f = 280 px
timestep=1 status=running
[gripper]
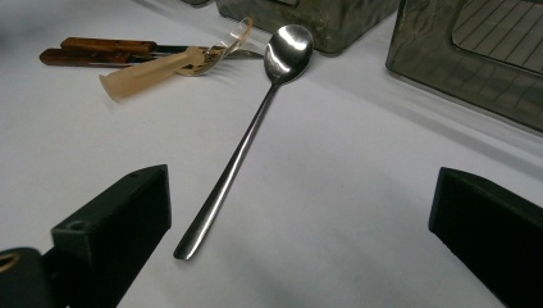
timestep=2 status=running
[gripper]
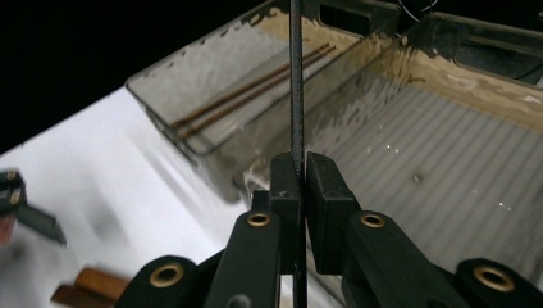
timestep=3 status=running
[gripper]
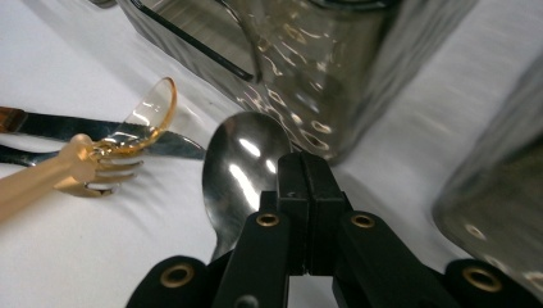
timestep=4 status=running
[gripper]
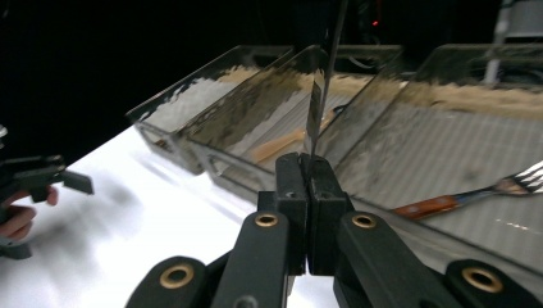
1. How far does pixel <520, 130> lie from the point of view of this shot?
298 mm
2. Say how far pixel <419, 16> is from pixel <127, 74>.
1381 mm
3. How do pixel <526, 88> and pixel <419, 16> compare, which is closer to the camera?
pixel <526, 88>
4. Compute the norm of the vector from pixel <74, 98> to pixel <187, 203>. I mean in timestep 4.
926 mm
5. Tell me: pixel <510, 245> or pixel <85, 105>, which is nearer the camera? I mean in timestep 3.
pixel <510, 245>
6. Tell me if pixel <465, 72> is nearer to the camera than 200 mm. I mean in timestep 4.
no
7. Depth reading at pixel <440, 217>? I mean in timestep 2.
216 mm
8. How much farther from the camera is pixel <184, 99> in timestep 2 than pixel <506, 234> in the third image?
264 mm
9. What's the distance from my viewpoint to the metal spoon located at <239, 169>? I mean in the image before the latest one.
92 mm
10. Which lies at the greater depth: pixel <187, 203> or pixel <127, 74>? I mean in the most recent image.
pixel <127, 74>
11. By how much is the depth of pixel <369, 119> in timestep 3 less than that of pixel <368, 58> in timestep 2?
169 mm
